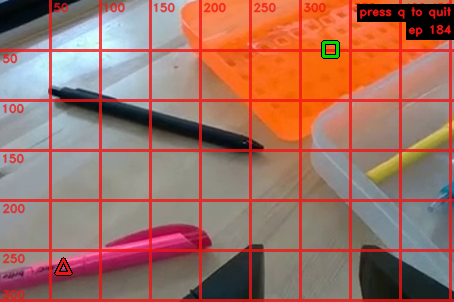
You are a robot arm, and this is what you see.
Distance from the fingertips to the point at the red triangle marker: 0.143 m.
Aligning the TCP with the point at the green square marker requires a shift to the right.
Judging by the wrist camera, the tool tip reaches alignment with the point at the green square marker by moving up.
